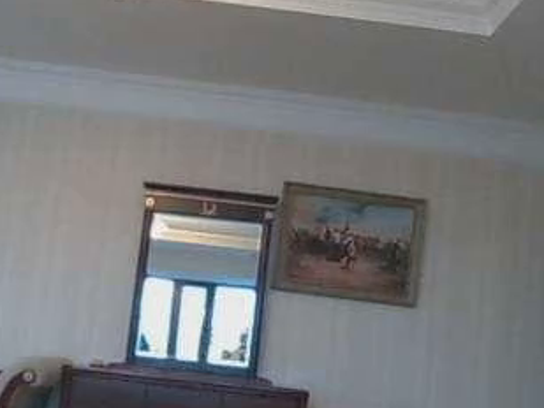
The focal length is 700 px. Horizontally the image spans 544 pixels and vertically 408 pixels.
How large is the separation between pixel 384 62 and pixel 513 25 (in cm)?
65.2

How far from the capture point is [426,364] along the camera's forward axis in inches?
146.31

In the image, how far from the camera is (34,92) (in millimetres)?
3872

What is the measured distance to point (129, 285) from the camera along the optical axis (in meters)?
3.678

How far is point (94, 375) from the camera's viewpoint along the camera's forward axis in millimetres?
3106

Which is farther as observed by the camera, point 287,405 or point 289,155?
point 289,155

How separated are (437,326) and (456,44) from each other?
147.7 cm

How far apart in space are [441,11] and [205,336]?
6.363ft

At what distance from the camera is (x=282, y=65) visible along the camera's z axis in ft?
11.843

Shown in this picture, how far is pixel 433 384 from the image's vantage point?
3696 millimetres

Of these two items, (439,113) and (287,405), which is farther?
(439,113)

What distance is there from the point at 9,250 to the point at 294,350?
5.342 feet

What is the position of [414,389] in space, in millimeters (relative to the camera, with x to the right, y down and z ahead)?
(766, 1001, 3681)

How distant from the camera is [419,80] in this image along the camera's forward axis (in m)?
3.624

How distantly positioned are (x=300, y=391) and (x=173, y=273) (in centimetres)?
97.5

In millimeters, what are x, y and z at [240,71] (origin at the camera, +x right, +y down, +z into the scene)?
(-172, -690, 3729)

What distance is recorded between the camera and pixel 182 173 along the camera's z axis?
3.842 m

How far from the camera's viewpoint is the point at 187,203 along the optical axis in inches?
148.51

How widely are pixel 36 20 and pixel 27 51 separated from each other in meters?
0.392

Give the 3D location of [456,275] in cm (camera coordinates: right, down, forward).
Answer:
(101.4, 39.7, 384.2)
